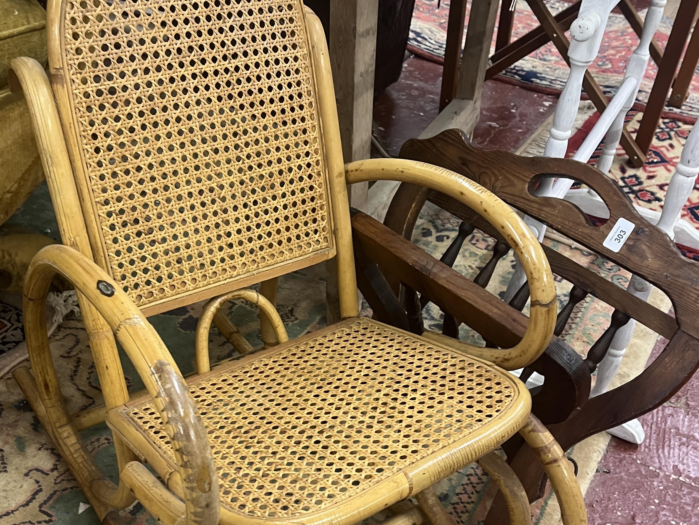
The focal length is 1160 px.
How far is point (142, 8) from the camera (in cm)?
148.0
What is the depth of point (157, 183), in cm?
151.6
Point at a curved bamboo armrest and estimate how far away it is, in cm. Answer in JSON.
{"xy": [144, 364], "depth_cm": 122.1}
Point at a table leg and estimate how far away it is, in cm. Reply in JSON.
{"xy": [354, 17], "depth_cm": 182.2}
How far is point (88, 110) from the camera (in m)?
1.467
